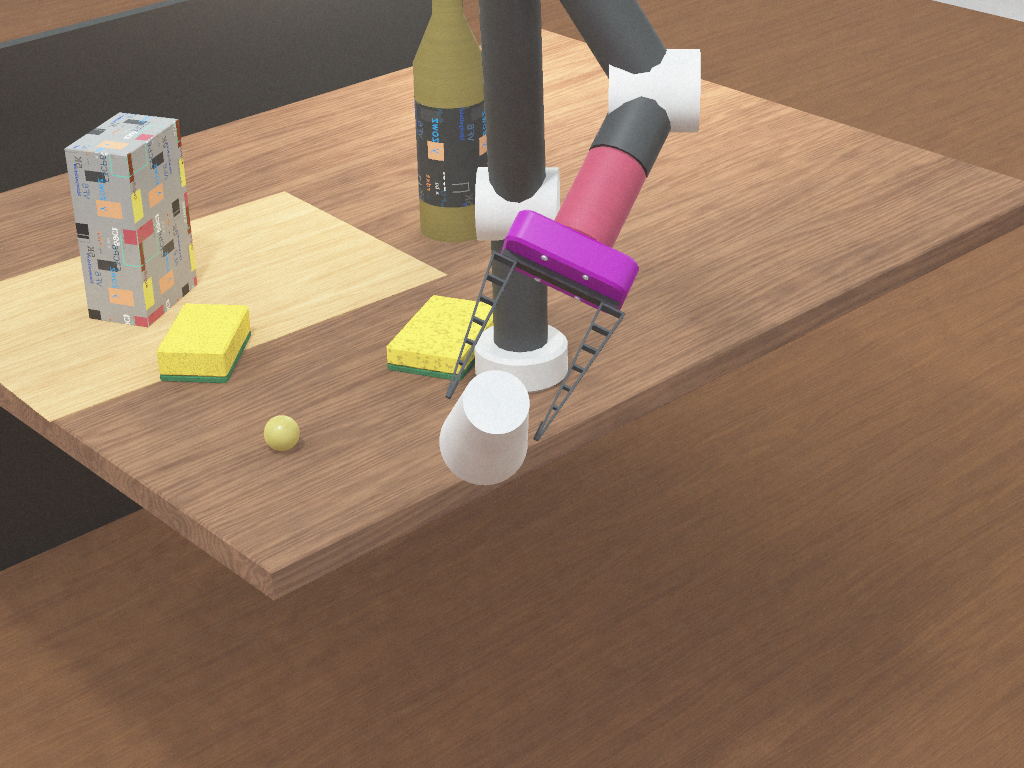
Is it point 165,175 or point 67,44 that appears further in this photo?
point 67,44

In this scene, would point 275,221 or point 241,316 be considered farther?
point 275,221

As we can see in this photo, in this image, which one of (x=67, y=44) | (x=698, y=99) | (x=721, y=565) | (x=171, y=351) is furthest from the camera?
(x=721, y=565)

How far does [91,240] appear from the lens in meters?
1.750

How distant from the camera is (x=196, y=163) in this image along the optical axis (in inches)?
84.76

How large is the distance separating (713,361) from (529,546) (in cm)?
85.7

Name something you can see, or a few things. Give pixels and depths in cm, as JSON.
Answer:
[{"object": "box", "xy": [132, 218], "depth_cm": 172.1}, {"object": "cup", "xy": [487, 429], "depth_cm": 128.3}]

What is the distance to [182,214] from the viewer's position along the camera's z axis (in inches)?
71.17

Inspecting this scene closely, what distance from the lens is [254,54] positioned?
247.7cm

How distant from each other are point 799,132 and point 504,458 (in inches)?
39.53

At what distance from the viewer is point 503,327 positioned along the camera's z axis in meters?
1.638

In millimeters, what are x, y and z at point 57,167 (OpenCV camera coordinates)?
(-580, -276, 2328)

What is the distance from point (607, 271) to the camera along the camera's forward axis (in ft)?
4.439

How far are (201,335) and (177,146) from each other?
21.1cm

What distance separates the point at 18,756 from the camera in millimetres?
2148

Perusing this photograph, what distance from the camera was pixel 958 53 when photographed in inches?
169.07

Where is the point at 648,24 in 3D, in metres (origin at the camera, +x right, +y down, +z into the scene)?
(0.105, -0.277, 1.408)

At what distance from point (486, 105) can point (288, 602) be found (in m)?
1.069
